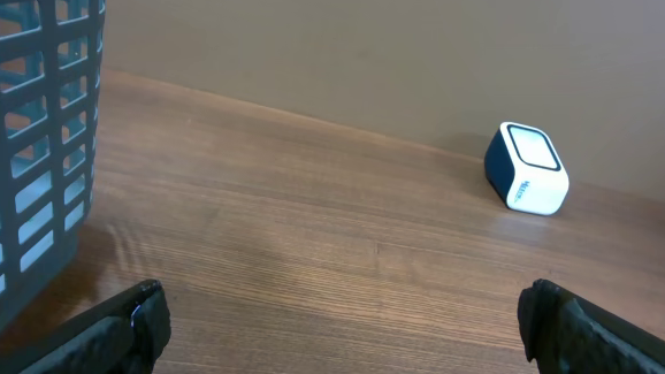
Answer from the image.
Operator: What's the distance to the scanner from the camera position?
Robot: ~51.5cm
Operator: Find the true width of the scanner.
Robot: ~12.2cm
